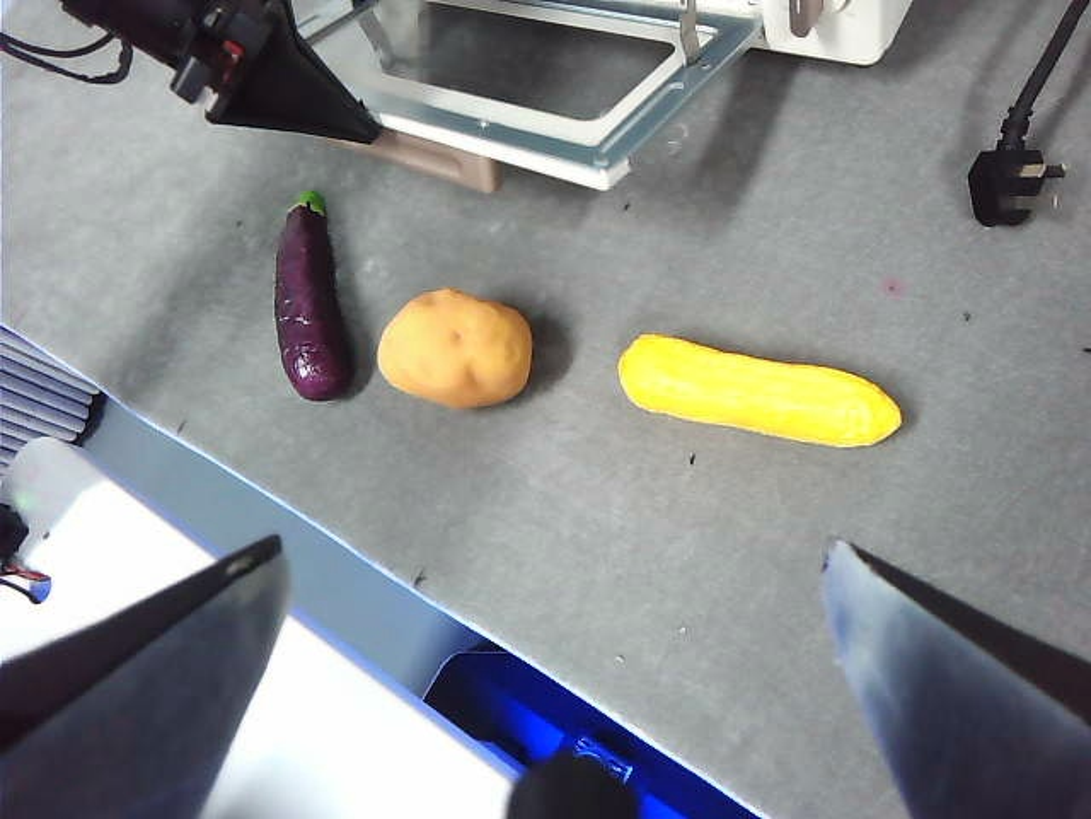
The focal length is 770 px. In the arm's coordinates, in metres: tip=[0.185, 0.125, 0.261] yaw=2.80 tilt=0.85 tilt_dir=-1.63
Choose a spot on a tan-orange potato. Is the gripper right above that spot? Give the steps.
Tan-orange potato: at (454, 347)
Where the gripper would land: (717, 686)
Offset right in the picture ≈ -0.117 m
Offset up in the picture ≈ 0.163 m
Picture right, in the arm's axes = (cos(yaw), sin(yaw)) = (cos(2.80), sin(2.80)) = (-0.942, 0.335)
Picture up, in the arm's axes = (-sin(yaw), cos(yaw)) = (-0.335, -0.942)
Move = offset right * picture right + offset up * picture up = -0.117 * (-0.942, 0.335) + 0.163 * (-0.335, -0.942) = (0.056, -0.193) m
Goal = tip + move = (0.185, 0.125) + (0.056, -0.193) = (0.241, -0.068) m
Distance to move = sqrt(0.056^2 + (-0.193)^2) = 0.201 m
Lined up (within 0.02 m)? 0.201 >= 0.02, so no
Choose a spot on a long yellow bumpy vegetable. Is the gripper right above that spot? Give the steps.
Long yellow bumpy vegetable: at (759, 389)
Where the gripper would land: (717, 686)
Offset right in the picture ≈ 0.034 m
Offset up in the picture ≈ 0.126 m
Picture right, in the arm's axes = (cos(yaw), sin(yaw)) = (cos(2.80), sin(2.80)) = (-0.942, 0.335)
Picture up, in the arm's axes = (-sin(yaw), cos(yaw)) = (-0.335, -0.942)
Move = offset right * picture right + offset up * picture up = 0.034 * (-0.942, 0.335) + 0.126 * (-0.335, -0.942) = (-0.074, -0.107) m
Goal = tip + move = (0.185, 0.125) + (-0.074, -0.107) = (0.111, 0.018) m
Distance to move = sqrt((-0.074)^2 + (-0.107)^2) = 0.130 m
Lined up (within 0.02 m)? 0.130 >= 0.02, so no
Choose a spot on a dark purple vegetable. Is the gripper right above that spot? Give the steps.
Dark purple vegetable: at (312, 306)
Where the gripper would land: (717, 686)
Offset right in the picture ≈ -0.226 m
Offset up in the picture ≈ 0.220 m
Picture right, in the arm's axes = (cos(yaw), sin(yaw)) = (cos(2.80), sin(2.80)) = (-0.942, 0.335)
Picture up, in the arm's axes = (-sin(yaw), cos(yaw)) = (-0.335, -0.942)
Move = offset right * picture right + offset up * picture up = -0.226 * (-0.942, 0.335) + 0.220 * (-0.335, -0.942) = (0.139, -0.283) m
Goal = tip + move = (0.185, 0.125) + (0.139, -0.283) = (0.324, -0.158) m
Distance to move = sqrt(0.139^2 + (-0.283)^2) = 0.315 m
Lined up (within 0.02 m)? 0.315 >= 0.02, so no
